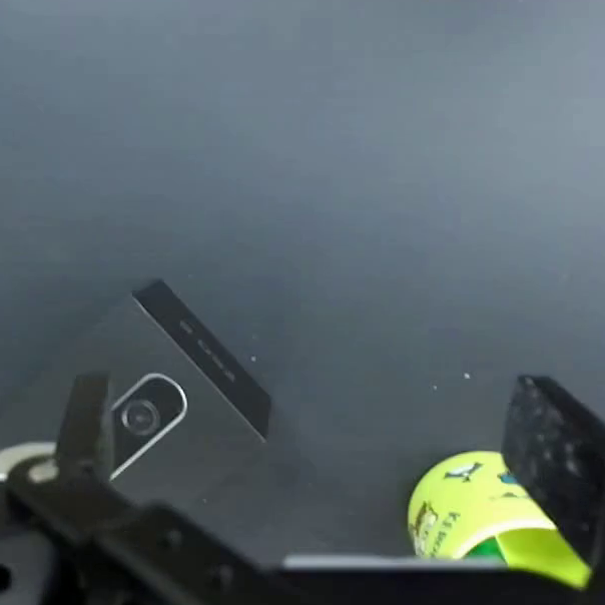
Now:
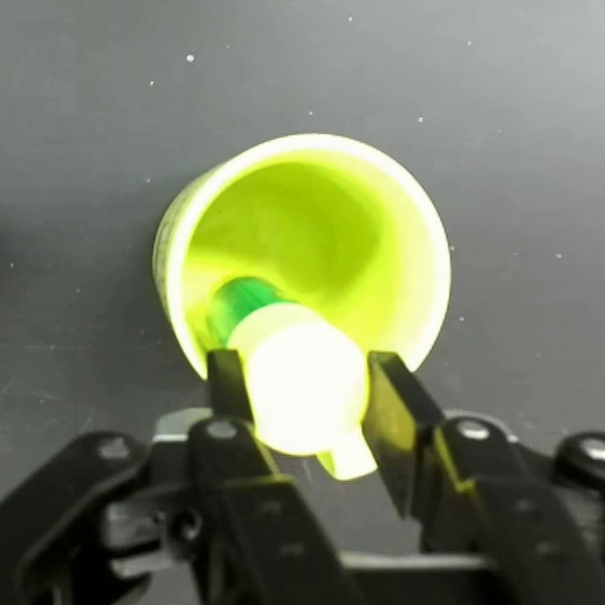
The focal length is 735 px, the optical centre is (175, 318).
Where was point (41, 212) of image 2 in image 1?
[338, 452]
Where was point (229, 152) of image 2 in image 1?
[482, 437]
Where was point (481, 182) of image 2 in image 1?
out of view
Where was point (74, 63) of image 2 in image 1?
[382, 361]
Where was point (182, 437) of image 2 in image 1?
on the gripper
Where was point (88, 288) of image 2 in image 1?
[360, 507]
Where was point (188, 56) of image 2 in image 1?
[465, 369]
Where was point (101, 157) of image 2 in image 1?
[387, 425]
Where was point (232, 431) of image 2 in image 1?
on the gripper
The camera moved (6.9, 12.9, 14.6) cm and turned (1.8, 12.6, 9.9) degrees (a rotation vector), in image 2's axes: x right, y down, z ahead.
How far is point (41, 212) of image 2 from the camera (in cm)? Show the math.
Match in image 1: (338, 452)
Lens distortion: small
With the camera's turn undone = (338, 452) rotated by (-1.8, -12.6, -9.9) degrees = (197, 456)
Shift in y = 456 - 212 = 244 px
Pixels from centre = 456 - 318 = 138 px
Depth = (focal length × move down - pixels from centre × move ahead) / shift = (735 × 12.9 - 138 × 14.6) / 244 = (9481.5 - 2014.8) / 244 = 7466.7 / 244 = 30.6 cm
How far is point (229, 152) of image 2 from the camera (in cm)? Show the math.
Match in image 1: (482, 437)
Lens distortion: small
With the camera's turn undone = (482, 437) rotated by (-1.8, -12.6, -9.9) degrees = (324, 414)
Shift in y = 414 - 152 = 262 px
Pixels from centre = 414 - 318 = 96 px
Depth = (focal length × move down - pixels from centre × move ahead) / shift = (735 × 12.9 - 96 × 14.6) / 262 = (9481.5 - 1401.6) / 262 = 8079.9 / 262 = 30.8 cm
